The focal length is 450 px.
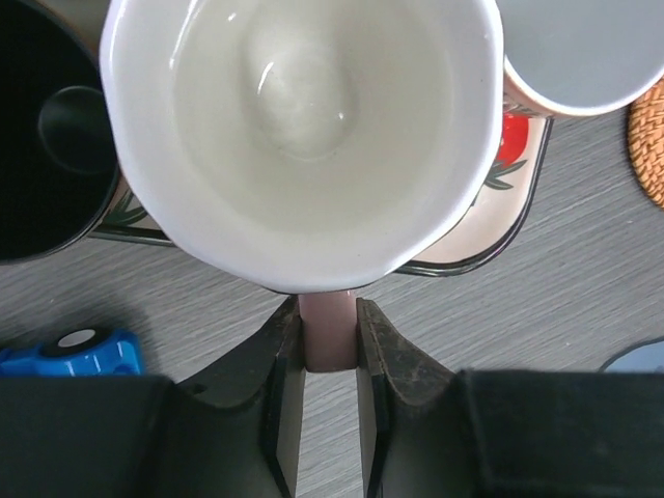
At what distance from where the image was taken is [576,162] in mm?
234

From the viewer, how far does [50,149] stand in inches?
7.07

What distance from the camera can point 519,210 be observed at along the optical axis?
0.708 feet

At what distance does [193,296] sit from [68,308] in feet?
0.183

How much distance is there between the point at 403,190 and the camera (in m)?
0.090

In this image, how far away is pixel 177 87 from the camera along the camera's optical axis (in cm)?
8.4

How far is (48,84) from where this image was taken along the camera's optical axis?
0.554 ft

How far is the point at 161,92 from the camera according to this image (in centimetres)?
8.0

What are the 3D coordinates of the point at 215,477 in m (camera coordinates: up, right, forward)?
(-0.023, -0.012, 0.045)

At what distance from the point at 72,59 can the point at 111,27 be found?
117 millimetres

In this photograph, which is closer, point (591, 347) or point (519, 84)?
point (519, 84)

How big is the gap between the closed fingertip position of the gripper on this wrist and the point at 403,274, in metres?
0.091

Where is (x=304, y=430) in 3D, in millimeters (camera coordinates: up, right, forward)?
(-99, -15, 245)

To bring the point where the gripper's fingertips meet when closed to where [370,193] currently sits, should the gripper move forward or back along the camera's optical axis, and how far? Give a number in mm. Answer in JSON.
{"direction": "back", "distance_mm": 53}

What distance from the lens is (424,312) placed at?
240 millimetres

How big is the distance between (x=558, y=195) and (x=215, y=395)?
24.1 centimetres

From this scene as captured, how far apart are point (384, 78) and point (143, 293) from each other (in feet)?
0.524

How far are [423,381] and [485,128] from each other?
0.047 m

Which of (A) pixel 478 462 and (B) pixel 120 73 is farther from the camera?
(B) pixel 120 73

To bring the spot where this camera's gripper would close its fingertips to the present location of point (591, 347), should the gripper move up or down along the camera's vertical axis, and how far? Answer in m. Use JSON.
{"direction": "down", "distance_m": 0.040}

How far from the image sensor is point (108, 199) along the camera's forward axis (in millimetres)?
116

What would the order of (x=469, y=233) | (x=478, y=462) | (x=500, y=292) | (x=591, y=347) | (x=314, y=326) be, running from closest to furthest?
(x=478, y=462) < (x=314, y=326) < (x=469, y=233) < (x=500, y=292) < (x=591, y=347)

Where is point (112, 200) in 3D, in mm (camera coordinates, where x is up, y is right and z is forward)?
(13, -58, 119)

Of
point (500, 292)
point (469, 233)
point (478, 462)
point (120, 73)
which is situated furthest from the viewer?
point (500, 292)

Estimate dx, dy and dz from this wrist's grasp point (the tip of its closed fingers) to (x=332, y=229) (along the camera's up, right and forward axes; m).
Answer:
(0.023, 0.002, -0.058)

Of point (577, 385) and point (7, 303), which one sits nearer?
point (577, 385)

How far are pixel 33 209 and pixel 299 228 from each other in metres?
0.095
